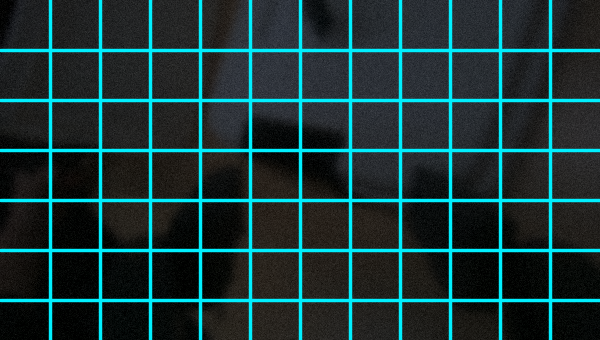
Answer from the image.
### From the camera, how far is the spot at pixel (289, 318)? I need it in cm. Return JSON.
{"result_cm": 16.6}

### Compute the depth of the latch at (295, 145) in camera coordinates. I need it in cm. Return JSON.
{"result_cm": 14.5}

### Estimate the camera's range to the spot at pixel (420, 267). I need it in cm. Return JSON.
{"result_cm": 12.6}

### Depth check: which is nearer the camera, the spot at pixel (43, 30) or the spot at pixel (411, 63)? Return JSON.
{"result": "spot at pixel (411, 63)"}

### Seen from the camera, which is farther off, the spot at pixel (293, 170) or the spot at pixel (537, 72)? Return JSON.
{"result": "spot at pixel (293, 170)"}

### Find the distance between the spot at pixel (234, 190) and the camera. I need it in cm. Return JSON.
{"result_cm": 9.0}

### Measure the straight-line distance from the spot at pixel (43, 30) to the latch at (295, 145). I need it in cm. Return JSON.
{"result_cm": 16.8}

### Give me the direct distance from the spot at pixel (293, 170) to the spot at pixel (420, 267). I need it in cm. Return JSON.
{"result_cm": 7.0}

